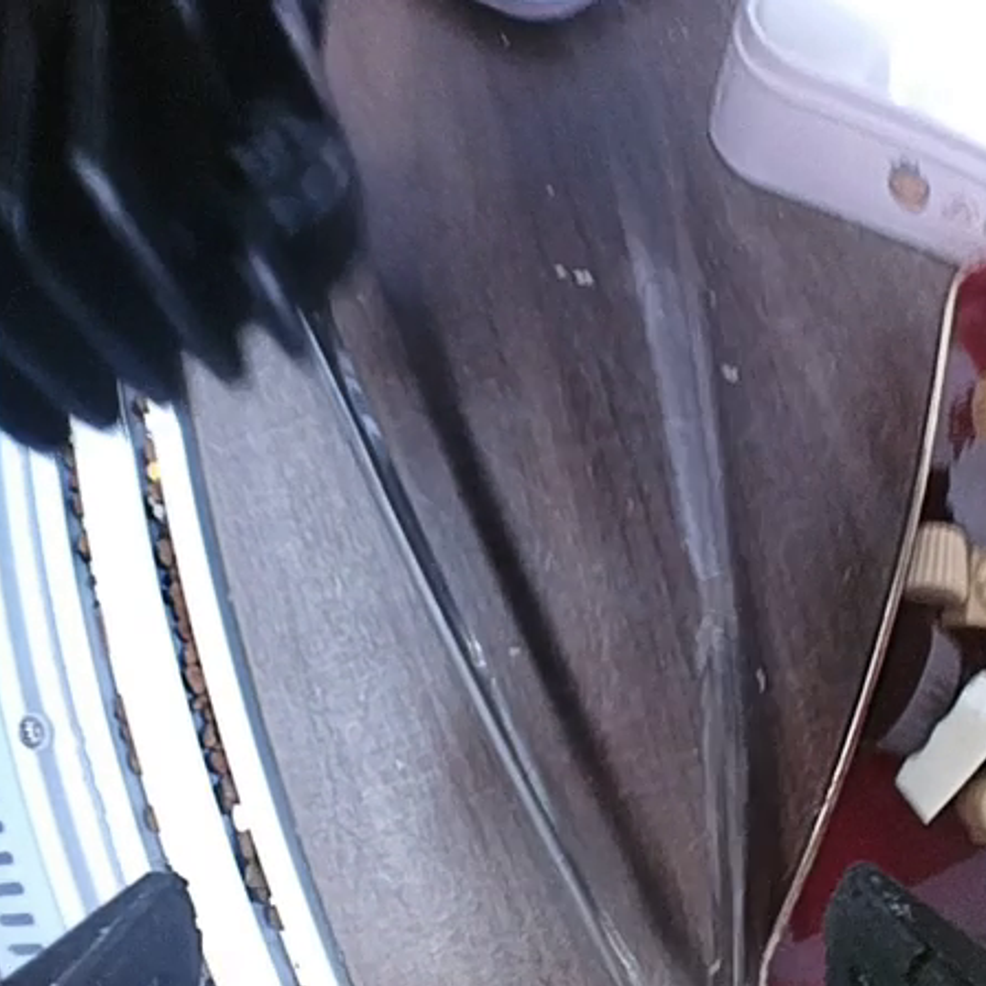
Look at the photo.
[request] How far forward along the gripper's axis does the red tray at (883, 846) sit relative to the gripper's fingertips, in centimeters?
[reply] approximately 6 centimeters
[request] Left/right offset of the red tray at (883, 846) with respect to the end effector, in centimeters?
[reply] right by 11 centimeters
